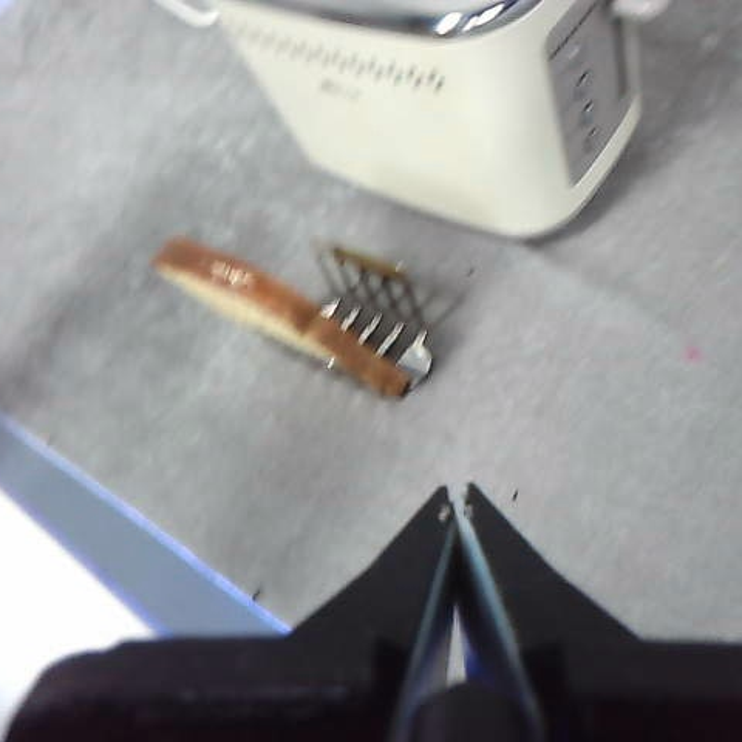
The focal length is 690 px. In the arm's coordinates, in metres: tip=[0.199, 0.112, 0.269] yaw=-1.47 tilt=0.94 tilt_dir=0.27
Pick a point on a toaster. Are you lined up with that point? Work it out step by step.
Toaster: at (461, 93)
Going straight down, the gripper lands at: (570, 704)
Offset right in the image ≈ -0.023 m
Offset up in the image ≈ 0.266 m
Image right, in the arm's axes = (cos(yaw), sin(yaw)) = (cos(-1.47), sin(-1.47)) = (0.101, -0.995)
Image up, in the arm's axes = (-sin(yaw), cos(yaw)) = (0.995, 0.101)
Move = offset right * image right + offset up * image up = -0.023 * (0.101, -0.995) + 0.266 * (0.995, 0.101) = (0.262, 0.050) m
Target = tip + move = (0.199, 0.112) + (0.262, 0.050) = (0.461, 0.162) m
Distance to move = sqrt(0.262^2 + 0.050^2) = 0.267 m
Lined up (within 0.02 m)? 0.267 >= 0.02, so no
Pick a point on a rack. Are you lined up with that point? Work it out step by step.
Rack: at (381, 317)
Going straight down, the gripper lands at: (570, 704)
Offset right in the image ≈ -0.109 m
Offset up in the image ≈ 0.238 m
Image right, in the arm's axes = (cos(yaw), sin(yaw)) = (cos(-1.47), sin(-1.47)) = (0.101, -0.995)
Image up, in the arm's axes = (-sin(yaw), cos(yaw)) = (0.995, 0.101)
Move = offset right * image right + offset up * image up = -0.109 * (0.101, -0.995) + 0.238 * (0.995, 0.101) = (0.226, 0.132) m
Target = tip + move = (0.199, 0.112) + (0.226, 0.132) = (0.425, 0.244) m
Distance to move = sqrt(0.226^2 + 0.132^2) = 0.262 m
Lined up (within 0.02 m)? 0.262 >= 0.02, so no
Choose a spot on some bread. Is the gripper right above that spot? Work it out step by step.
Bread: at (271, 309)
Going straight down, the gripper lands at: (570, 704)
Offset right in the image ≈ -0.124 m
Offset up in the image ≈ 0.164 m
Image right, in the arm's axes = (cos(yaw), sin(yaw)) = (cos(-1.47), sin(-1.47)) = (0.101, -0.995)
Image up, in the arm's axes = (-sin(yaw), cos(yaw)) = (0.995, 0.101)
Move = offset right * image right + offset up * image up = -0.124 * (0.101, -0.995) + 0.164 * (0.995, 0.101) = (0.151, 0.140) m
Target = tip + move = (0.199, 0.112) + (0.151, 0.140) = (0.350, 0.252) m
Distance to move = sqrt(0.151^2 + 0.140^2) = 0.206 m
Lined up (within 0.02 m)? 0.206 >= 0.02, so no
